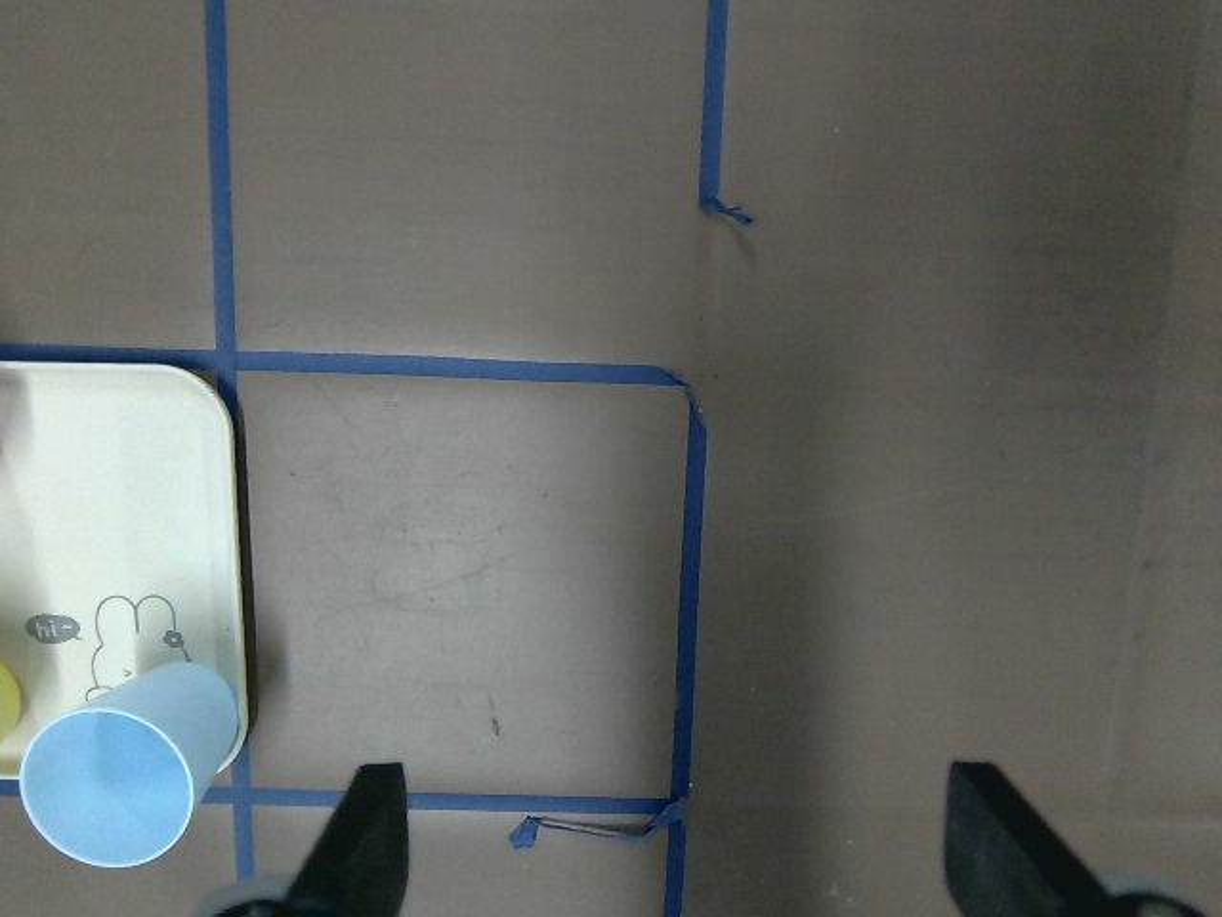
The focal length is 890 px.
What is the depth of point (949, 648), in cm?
48.1
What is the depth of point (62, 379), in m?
0.45
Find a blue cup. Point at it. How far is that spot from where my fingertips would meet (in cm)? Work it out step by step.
Where the fingertips would meet: pixel (684, 779), depth ≈ 16.0 cm
Blue cup: pixel (117, 774), depth ≈ 44.7 cm
Ahead = object depth − fingertip depth = 44.7 − 16.0 = 28.7 cm
Right of the fingertips ≈ -26.5 cm
Down from the fingertips ≈ 10.1 cm
Distance = √(ahead² + right² + down²) = √(28.7² + (-26.5)² + 10.1²) = 40.3 cm
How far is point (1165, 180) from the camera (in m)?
0.44
